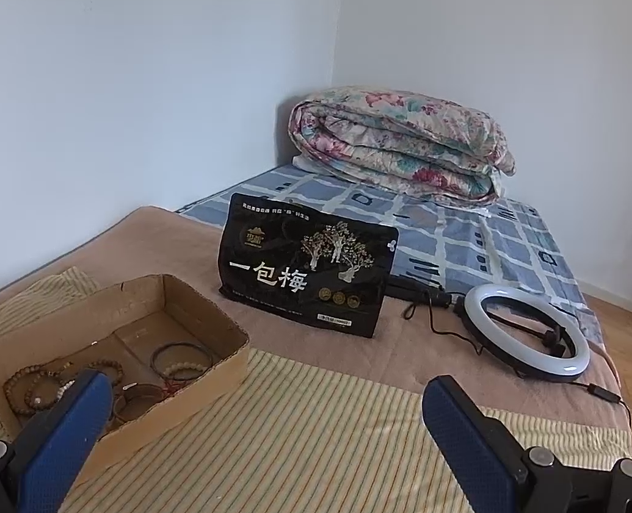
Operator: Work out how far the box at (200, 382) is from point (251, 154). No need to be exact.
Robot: 0.92 m
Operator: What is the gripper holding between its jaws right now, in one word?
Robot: Nothing
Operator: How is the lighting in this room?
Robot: The room is lit with soft, fairly even light.
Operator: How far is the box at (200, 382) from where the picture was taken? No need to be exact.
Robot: 0.32 m
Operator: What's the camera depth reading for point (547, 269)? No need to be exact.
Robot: 0.88 m
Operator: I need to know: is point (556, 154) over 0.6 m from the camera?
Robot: yes
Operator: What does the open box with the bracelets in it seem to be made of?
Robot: Brown cardboard
